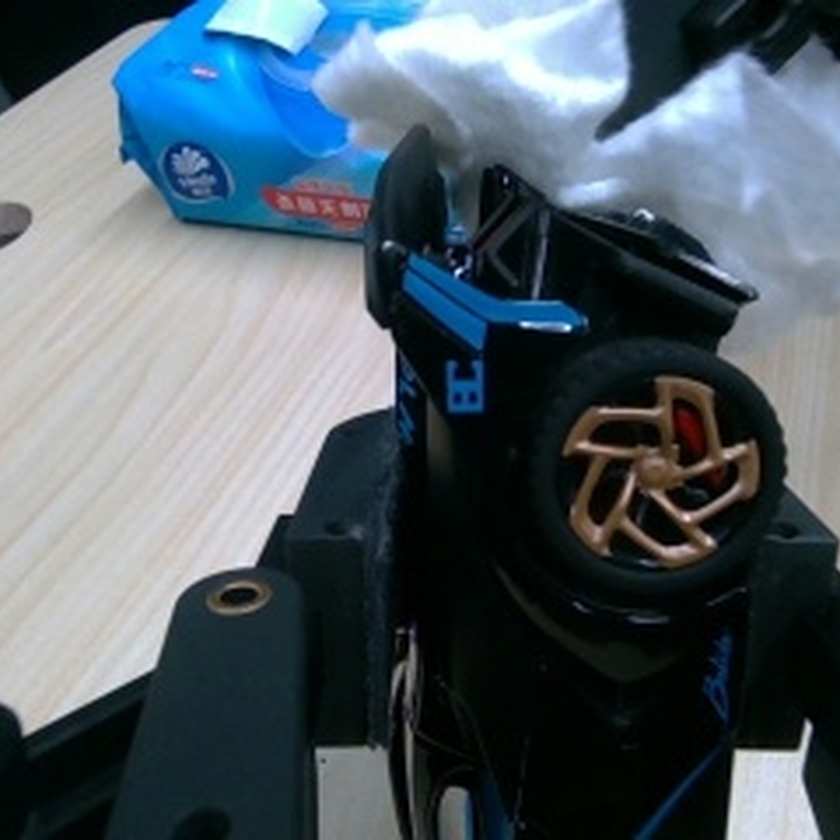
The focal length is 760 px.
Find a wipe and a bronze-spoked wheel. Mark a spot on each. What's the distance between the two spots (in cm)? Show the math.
Wipe: at (523, 103), depth ~ 8.4 cm
Bronze-spoked wheel: at (656, 467), depth ~ 7.1 cm
Offset across the image ~ 4.1 cm
Depth offset = 8.4 - 7.1 = 1.3 cm
Total distance = sqrt(offset across the image**2 + depth offset**2) = sqrt(4.1**2 + 1.3**2) = 4.3 cm
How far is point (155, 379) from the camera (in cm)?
28.5
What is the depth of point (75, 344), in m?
0.302
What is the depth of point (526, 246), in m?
0.081
